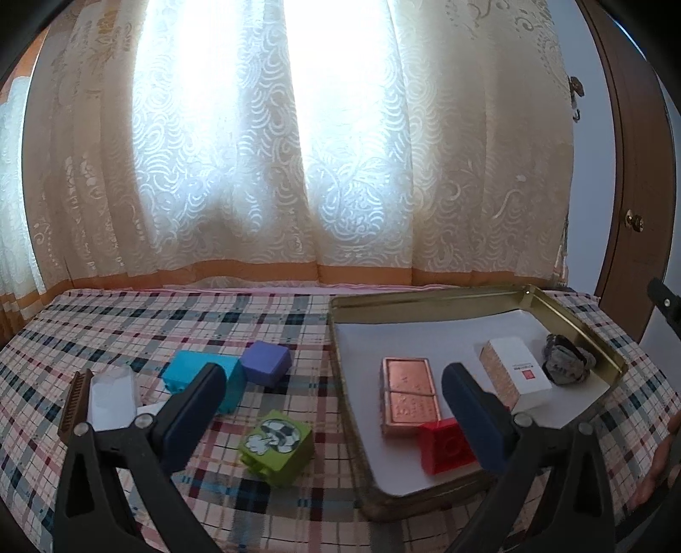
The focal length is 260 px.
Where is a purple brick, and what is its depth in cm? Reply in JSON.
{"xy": [266, 362], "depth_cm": 21.6}
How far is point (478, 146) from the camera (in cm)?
28.0
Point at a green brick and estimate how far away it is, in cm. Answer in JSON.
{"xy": [277, 446], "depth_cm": 13.1}
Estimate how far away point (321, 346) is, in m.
0.267
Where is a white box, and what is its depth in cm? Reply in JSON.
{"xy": [516, 374], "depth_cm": 17.1}
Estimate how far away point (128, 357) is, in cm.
22.7
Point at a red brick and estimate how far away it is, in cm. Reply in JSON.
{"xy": [447, 446], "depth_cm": 13.0}
